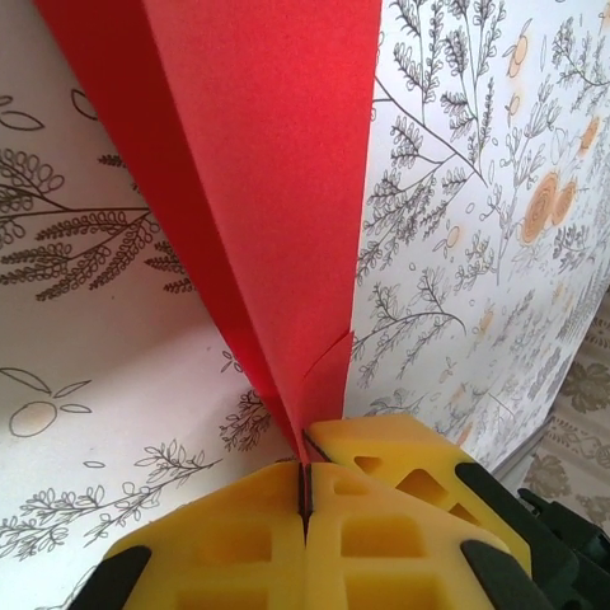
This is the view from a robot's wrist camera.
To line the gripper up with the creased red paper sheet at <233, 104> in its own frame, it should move 13 mm to the left and 65 mm up.
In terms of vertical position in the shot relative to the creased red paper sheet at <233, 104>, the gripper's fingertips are further down.
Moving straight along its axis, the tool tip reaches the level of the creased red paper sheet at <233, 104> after 29 mm.
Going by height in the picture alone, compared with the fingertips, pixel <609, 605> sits lower.
